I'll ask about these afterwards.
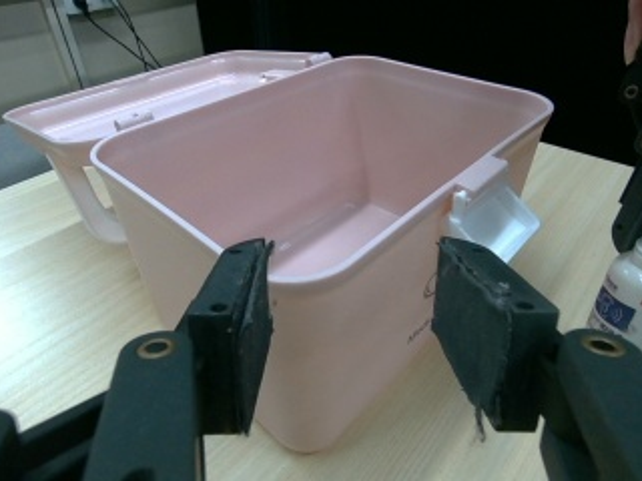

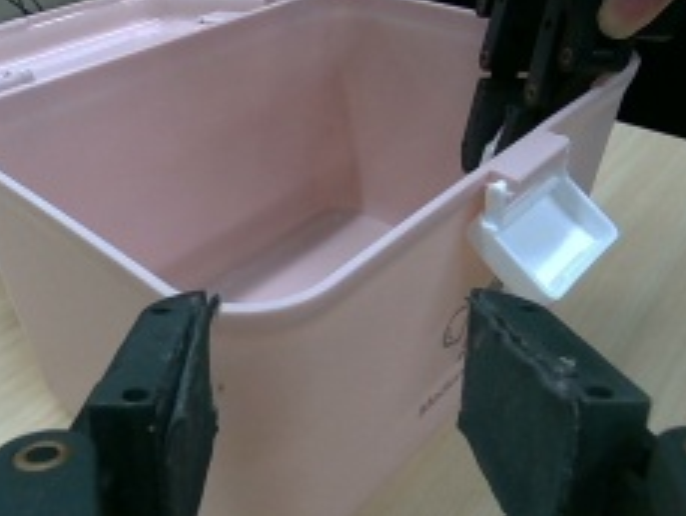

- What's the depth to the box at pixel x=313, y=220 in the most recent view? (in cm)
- 38.8 cm.
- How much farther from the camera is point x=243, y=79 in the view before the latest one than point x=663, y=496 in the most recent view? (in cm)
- 35.0 cm.
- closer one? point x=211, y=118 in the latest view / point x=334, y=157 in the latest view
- Point x=211, y=118 in the latest view.
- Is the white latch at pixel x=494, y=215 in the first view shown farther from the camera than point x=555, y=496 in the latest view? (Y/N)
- Y.
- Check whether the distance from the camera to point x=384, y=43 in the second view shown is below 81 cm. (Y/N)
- Y.
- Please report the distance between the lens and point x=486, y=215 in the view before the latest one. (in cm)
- 19.6 cm.
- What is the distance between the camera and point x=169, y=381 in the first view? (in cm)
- 6.2 cm.
